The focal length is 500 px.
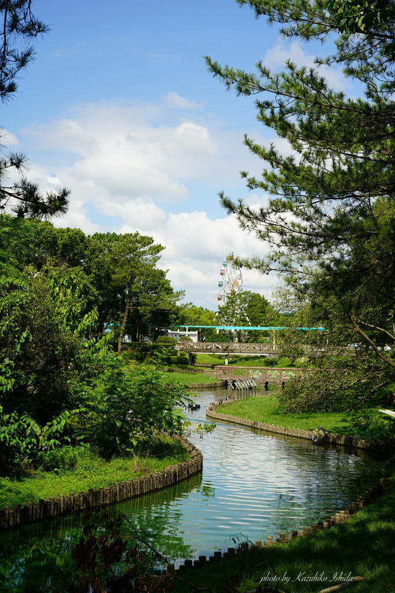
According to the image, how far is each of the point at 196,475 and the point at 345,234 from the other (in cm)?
909

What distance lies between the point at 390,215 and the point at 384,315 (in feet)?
37.5

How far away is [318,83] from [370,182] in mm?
2074

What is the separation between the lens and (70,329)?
1514cm

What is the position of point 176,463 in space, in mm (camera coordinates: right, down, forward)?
(-606, 4859, 14453)

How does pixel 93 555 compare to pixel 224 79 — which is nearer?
pixel 93 555

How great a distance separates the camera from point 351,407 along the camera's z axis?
18.5 m

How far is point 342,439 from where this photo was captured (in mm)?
19672

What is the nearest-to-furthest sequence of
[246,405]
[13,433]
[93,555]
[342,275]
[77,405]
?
[93,555] → [342,275] → [13,433] → [77,405] → [246,405]

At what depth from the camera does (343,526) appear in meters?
8.66

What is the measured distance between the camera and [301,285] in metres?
9.92

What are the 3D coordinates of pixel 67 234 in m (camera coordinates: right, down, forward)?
(-11.74, -5.56, 44.78)

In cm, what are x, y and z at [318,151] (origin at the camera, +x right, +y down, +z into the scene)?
(227, -271, 928)

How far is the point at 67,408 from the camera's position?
547 inches

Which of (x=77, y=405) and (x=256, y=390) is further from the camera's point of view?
(x=256, y=390)

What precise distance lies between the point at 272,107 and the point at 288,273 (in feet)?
10.6

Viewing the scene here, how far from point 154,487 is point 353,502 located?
15.9 ft

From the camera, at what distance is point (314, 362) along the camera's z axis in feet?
68.3

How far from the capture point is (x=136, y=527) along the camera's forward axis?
974 cm

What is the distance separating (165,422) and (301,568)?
8082 millimetres

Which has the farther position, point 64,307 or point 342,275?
point 64,307

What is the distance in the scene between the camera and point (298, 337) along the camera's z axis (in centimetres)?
1986

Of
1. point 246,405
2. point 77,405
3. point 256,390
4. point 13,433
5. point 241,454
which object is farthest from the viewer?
point 256,390
